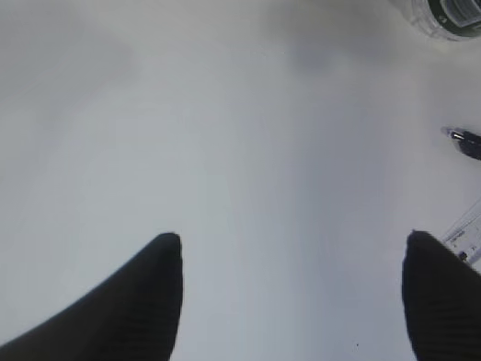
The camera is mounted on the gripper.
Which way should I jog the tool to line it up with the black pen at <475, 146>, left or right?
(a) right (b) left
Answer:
a
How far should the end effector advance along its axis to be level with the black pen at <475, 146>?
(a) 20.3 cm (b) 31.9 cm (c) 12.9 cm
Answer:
a
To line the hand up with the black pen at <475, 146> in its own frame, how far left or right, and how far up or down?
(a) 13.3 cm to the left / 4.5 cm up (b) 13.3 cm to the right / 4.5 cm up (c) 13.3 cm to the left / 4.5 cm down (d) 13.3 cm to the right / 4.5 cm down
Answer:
d
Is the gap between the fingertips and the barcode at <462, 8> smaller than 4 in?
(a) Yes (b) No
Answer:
b
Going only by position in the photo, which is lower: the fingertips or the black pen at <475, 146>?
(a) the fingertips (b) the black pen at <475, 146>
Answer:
a
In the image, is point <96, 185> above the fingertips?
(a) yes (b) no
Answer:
a
